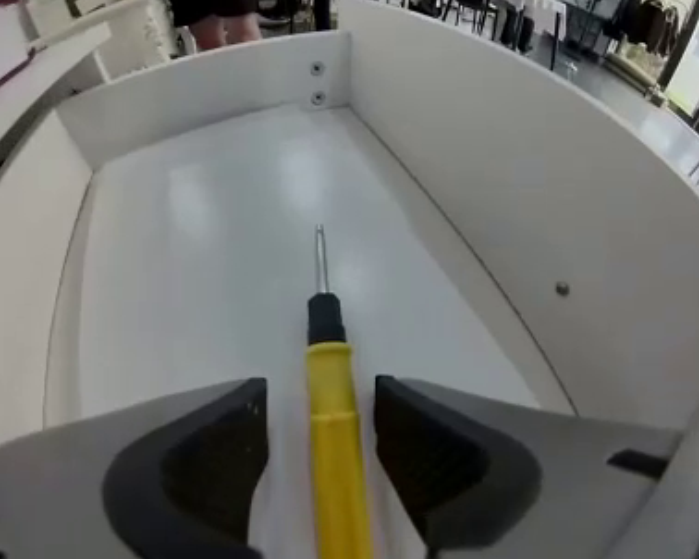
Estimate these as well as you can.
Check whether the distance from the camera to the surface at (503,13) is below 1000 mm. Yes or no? No.
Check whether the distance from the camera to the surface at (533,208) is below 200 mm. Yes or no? Yes.
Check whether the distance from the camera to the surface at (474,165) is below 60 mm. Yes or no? No.
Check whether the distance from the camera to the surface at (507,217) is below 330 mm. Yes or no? Yes.
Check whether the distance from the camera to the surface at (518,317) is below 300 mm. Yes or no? Yes.
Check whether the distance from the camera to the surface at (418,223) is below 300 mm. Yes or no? Yes.
